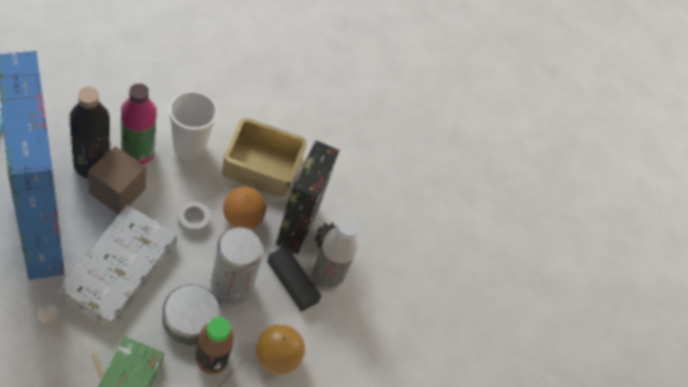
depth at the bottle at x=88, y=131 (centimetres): 128
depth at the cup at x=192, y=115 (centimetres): 143
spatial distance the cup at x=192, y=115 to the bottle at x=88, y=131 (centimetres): 20
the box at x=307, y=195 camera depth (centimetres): 125
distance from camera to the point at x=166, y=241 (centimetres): 131
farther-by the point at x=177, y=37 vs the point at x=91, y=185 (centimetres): 24
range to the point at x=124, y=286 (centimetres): 125
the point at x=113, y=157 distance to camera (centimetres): 133
